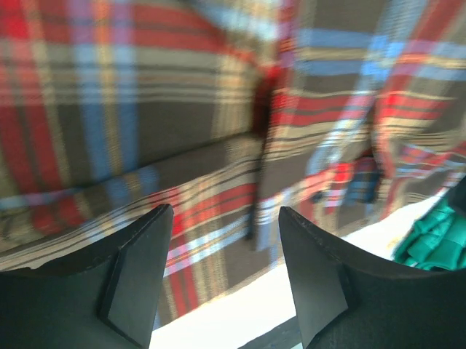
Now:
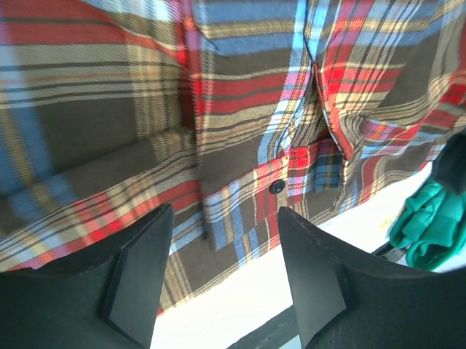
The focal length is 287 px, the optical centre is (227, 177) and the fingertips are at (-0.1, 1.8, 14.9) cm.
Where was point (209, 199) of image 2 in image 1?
[262, 203]
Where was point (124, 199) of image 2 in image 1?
[192, 195]
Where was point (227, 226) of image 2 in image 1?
[271, 229]
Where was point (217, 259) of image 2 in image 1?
[252, 260]
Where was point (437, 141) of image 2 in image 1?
[457, 169]
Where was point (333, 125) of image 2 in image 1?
[379, 145]
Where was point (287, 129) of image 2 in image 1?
[341, 145]
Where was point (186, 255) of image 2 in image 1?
[229, 254]
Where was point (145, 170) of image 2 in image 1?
[215, 170]
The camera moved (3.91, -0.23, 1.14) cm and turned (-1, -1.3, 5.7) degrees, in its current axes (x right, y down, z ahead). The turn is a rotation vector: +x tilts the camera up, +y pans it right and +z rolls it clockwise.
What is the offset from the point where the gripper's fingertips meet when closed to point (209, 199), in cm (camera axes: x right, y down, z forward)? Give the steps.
Match in image 1: (262, 203)
Lens distortion: small
Without the rotation = (262, 203) rotated by (1, 1.3, -5.7) degrees = (271, 194)
Parallax in x = 271 - 209 = 62 px
Pixels from centre = 271 - 227 = 44 px
Depth = (focal length × move right - pixels from centre × move ahead) / parallax = (287 × 3.91 - 44 × 1.14) / 62 = (1122.17 - 50.16) / 62 = 1072.01 / 62 = 17.3 cm
Right of the camera = (x - centre x) × depth / focal length = (209 - 227) × 17.3 / 287 = -1.1 cm
Down from the camera = (y - centre y) × depth / focal length = (199 - 177) × 17.3 / 287 = 1.3 cm
From the fingertips = (right, down, depth) - fingertips = (-1.1, 1.3, 17.3) - (-0.1, 1.8, 14.9) = (-1.0, -0.5, 2.4) cm
Would the fingertips close on that exact spot? no
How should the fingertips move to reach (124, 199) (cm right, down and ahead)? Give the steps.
Match in image 1: (192, 195)
Lens distortion: small
Without the rotation = (192, 195) rotated by (1, 1.3, -5.7) degrees = (200, 193)
Parallax in x = 200 - 124 = 76 px
Pixels from centre = 200 - 227 = -27 px
Depth = (focal length × move right - pixels from centre × move ahead) / parallax = (287 × 3.91 - (-27) × 1.14) / 76 = (1122.17 - (-30.78)) / 76 = 1152.95 / 76 = 15.2 cm
Right of the camera = (x - centre x) × depth / focal length = (124 - 227) × 15.2 / 287 = -5.5 cm
Down from the camera = (y - centre y) × depth / focal length = (199 - 177) × 15.2 / 287 = 1.2 cm
From the fingertips = (right, down, depth) - fingertips = (-5.5, 1.2, 15.2) - (-0.1, 1.8, 14.9) = (-5.4, -0.6, 0.3) cm
Would the fingertips close on that exact spot? no
